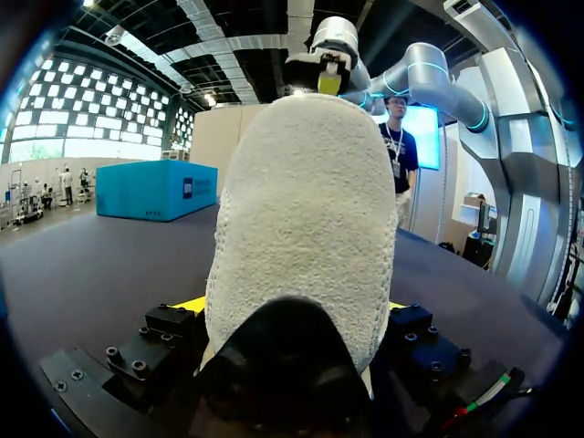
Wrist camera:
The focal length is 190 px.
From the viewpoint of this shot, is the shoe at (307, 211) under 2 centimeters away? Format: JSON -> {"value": false}
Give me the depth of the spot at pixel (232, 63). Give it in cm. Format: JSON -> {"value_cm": 329.7}
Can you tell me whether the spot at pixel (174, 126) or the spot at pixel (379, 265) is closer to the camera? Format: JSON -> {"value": "spot at pixel (379, 265)"}
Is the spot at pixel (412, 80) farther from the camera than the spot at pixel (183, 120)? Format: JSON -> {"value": false}
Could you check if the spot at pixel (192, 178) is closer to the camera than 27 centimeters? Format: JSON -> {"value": false}
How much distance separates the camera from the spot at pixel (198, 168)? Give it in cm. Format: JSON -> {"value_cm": 50.7}
